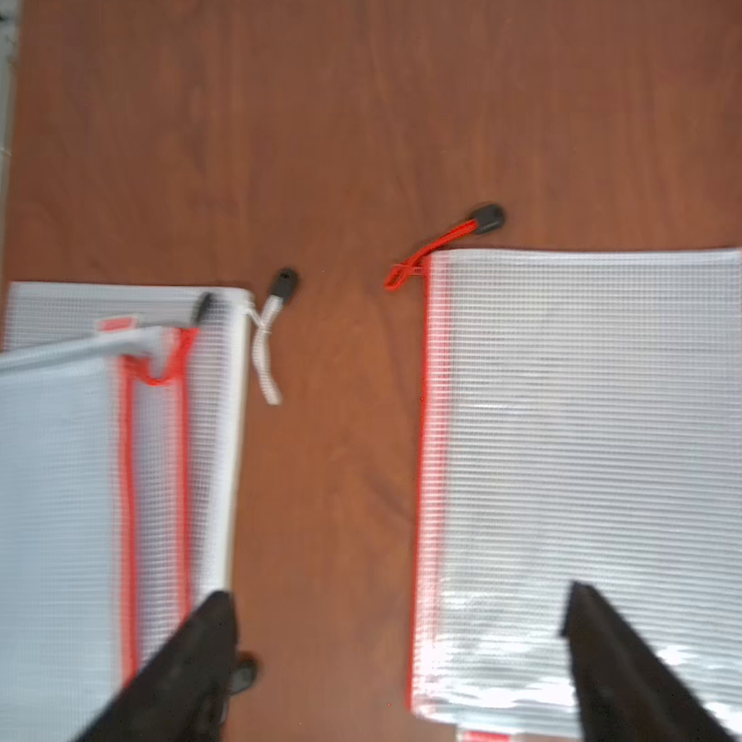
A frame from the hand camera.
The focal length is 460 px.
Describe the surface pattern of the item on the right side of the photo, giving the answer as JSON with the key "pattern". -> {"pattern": "fine grid"}
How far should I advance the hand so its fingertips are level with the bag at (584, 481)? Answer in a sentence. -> The gripper's remaining advance to be level with the bag at (584, 481) is 131 millimetres.
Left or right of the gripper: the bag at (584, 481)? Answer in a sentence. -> Aligning the TCP with the bag at (584, 481) requires a shift to the right.
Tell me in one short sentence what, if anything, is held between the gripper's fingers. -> The gripper isn't holding anything between its fingers.
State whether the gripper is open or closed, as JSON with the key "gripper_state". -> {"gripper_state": "open"}
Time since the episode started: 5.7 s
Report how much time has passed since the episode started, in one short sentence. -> 5.7 s have passed since the episode started.
